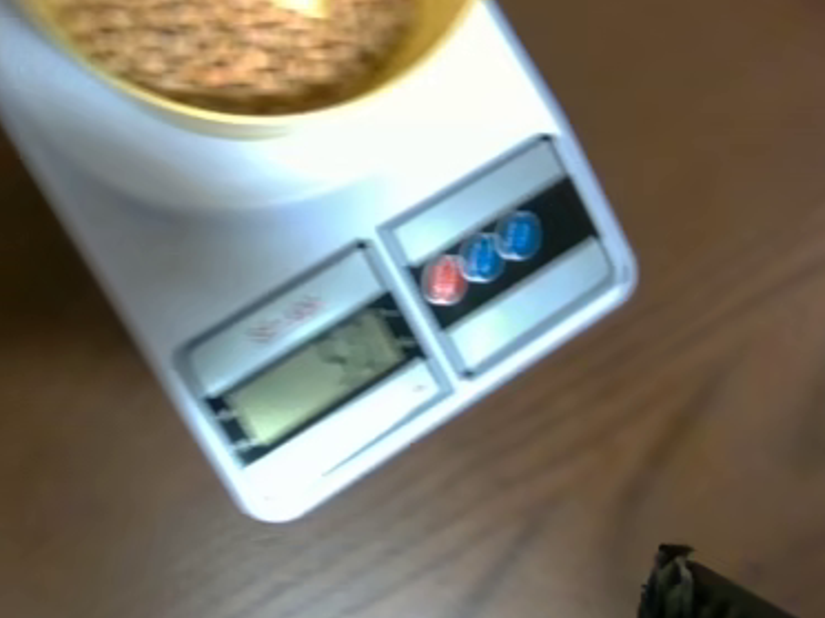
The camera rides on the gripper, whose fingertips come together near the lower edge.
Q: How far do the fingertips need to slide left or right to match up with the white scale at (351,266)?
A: The sideways correction needed to align the end effector with the white scale at (351,266) is 0.5 in to the right.
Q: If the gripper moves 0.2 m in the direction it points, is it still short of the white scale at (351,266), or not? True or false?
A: False.
